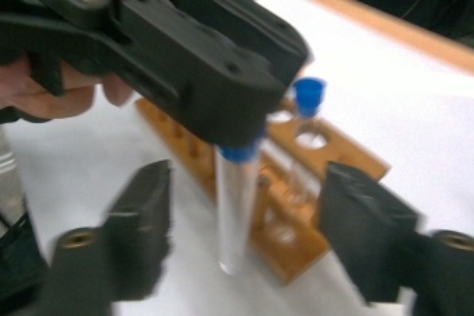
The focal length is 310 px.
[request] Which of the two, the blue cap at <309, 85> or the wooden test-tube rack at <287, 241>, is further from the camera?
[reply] the wooden test-tube rack
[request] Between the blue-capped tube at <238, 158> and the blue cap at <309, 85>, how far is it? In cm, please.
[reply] About 10 centimeters, straight-line.
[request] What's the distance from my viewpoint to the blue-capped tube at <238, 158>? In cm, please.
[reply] I'd say 9 centimeters.
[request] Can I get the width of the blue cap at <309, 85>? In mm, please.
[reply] 14 millimeters, roughly.
